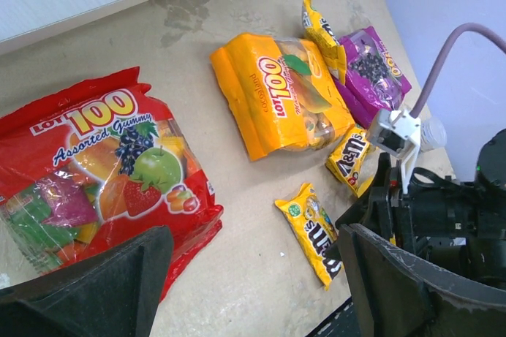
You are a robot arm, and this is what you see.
The red bag at <99, 176>, left of the hand or right of it?
A: left
B: right
A: left
how far ahead of the gripper tips is the red bag at <99, 176> along its axis
A: 0.11 meters
B: 0.05 meters
B: 0.05 meters
